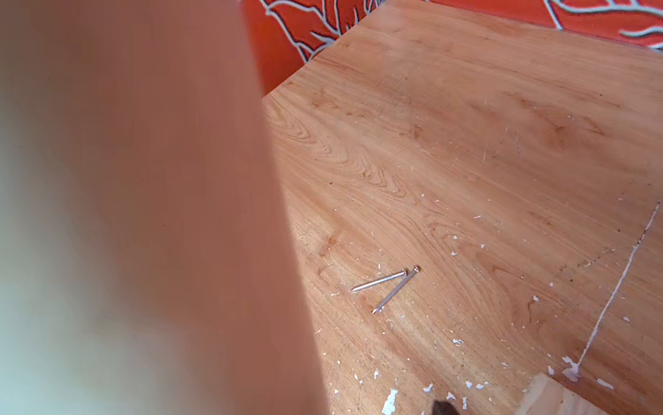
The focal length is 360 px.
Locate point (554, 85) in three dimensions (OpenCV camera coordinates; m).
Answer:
(0.275, -0.139, 0.437)

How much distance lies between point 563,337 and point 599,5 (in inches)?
16.31

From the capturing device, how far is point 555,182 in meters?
0.360

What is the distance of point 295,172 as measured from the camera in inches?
19.60

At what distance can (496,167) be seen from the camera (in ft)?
1.294

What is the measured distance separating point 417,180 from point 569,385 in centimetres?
23.7

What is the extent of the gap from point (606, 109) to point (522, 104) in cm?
8.6

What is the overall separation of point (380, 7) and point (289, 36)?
186 millimetres

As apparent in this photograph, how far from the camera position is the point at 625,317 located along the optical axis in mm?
271

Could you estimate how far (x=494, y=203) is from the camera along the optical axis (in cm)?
36.9

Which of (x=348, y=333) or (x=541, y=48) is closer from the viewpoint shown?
(x=348, y=333)

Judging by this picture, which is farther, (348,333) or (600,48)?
(600,48)

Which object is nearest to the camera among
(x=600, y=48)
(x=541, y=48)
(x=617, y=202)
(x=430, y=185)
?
(x=617, y=202)

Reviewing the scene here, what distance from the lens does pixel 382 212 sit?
409mm

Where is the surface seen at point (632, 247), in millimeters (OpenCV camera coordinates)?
(260, 32, 299)

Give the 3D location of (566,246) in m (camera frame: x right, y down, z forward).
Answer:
(0.215, 0.033, 0.319)

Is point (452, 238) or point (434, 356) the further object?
point (452, 238)

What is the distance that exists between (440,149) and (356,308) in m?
0.211

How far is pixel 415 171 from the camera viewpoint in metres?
0.428

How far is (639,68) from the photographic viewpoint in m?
0.408

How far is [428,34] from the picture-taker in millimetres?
594

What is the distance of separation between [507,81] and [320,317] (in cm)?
37.0

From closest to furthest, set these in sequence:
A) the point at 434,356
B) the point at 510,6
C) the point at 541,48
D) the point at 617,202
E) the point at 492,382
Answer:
the point at 492,382, the point at 434,356, the point at 617,202, the point at 541,48, the point at 510,6
